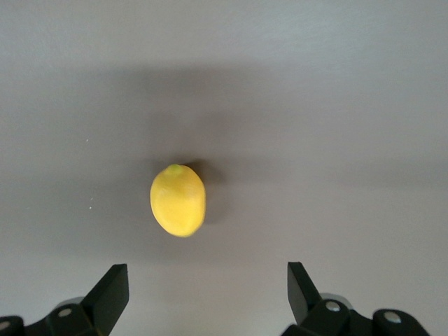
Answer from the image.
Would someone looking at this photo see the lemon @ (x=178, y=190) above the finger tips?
Yes.
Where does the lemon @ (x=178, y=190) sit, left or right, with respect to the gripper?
left
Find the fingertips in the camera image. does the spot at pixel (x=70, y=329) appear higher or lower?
In the camera image, the spot at pixel (x=70, y=329) appears lower than the fingertips.
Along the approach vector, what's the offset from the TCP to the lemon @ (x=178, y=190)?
I'd say 14.3 centimetres.
